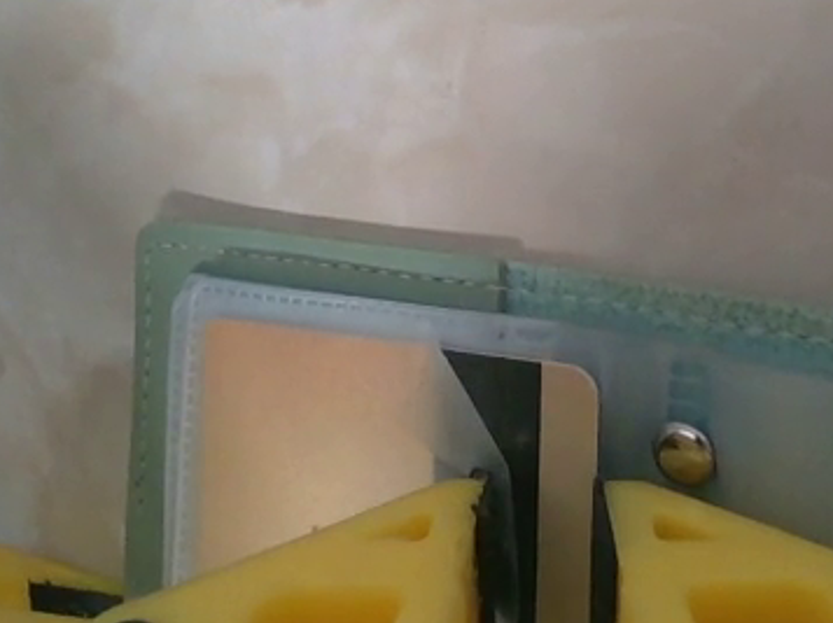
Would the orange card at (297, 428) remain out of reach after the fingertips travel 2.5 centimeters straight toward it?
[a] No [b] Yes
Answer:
[b]
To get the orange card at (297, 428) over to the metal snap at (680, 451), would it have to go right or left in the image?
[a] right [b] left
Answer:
[a]
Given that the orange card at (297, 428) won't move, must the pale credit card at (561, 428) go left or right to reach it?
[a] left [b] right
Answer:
[a]
